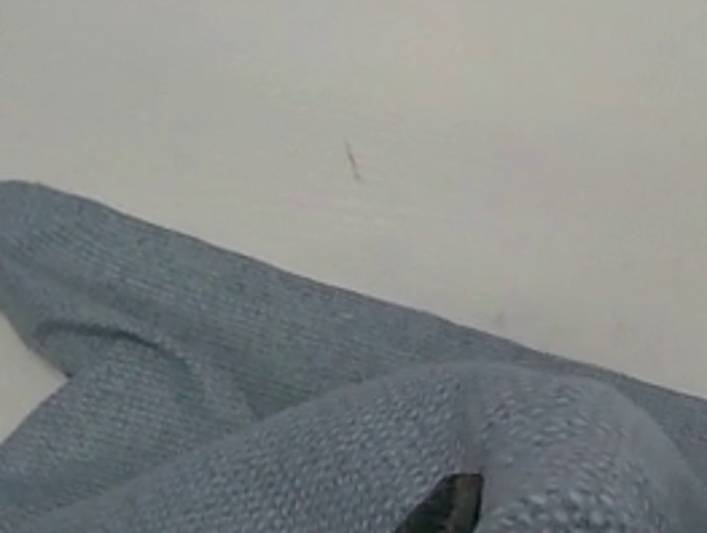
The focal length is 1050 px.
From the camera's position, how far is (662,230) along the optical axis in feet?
1.414

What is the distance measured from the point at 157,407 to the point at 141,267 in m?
0.053

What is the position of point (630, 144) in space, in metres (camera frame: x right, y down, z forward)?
(0.122, -0.055, 0.444)

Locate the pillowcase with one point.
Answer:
[573, 528]

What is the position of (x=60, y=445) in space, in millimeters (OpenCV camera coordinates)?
(-97, 61, 373)

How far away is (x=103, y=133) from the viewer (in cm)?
43.7

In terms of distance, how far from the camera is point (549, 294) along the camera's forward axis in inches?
16.53

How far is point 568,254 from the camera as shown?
1.397 ft

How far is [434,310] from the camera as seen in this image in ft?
1.366

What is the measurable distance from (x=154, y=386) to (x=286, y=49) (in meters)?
0.156

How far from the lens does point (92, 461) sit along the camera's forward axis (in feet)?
1.211

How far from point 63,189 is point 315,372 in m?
0.126

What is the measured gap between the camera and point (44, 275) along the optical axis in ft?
1.302

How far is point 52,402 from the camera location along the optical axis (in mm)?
381

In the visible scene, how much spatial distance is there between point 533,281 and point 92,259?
0.551 feet
